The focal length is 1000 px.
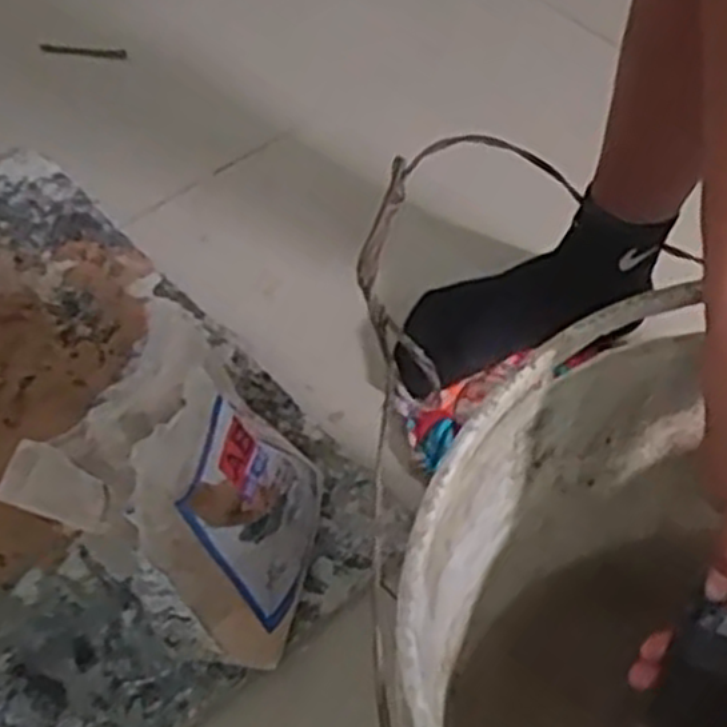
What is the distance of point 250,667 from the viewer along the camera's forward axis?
0.667 meters

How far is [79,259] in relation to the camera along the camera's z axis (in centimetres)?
95.5

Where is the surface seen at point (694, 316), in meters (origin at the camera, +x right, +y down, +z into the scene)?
(0.149, -0.021, 0.441)

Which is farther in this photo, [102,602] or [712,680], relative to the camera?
[102,602]

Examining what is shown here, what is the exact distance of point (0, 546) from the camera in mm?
762

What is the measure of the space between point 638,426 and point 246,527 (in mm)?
251

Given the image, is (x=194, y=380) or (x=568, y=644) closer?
(x=568, y=644)

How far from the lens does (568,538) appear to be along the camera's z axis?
54.7cm

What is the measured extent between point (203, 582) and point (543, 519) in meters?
0.220

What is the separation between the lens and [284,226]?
1.000 m

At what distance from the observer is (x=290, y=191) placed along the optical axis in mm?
1022

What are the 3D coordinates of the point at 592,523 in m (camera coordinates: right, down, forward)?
(0.130, 0.091, 0.551)

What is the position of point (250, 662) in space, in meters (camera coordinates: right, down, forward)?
(-0.076, 0.201, 0.662)

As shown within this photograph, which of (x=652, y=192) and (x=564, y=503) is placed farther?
(x=652, y=192)

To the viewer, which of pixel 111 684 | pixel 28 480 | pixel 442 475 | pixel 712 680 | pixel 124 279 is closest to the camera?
pixel 442 475

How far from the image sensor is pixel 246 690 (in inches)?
26.68

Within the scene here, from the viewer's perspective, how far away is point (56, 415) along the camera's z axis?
0.840 metres

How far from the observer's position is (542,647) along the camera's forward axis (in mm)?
540

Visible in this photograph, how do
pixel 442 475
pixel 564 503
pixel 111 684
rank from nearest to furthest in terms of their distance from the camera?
pixel 442 475
pixel 564 503
pixel 111 684

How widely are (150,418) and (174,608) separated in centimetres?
12.0

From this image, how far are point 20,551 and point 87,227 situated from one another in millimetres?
349

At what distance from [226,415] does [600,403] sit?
0.776ft

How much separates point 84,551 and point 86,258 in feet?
1.027
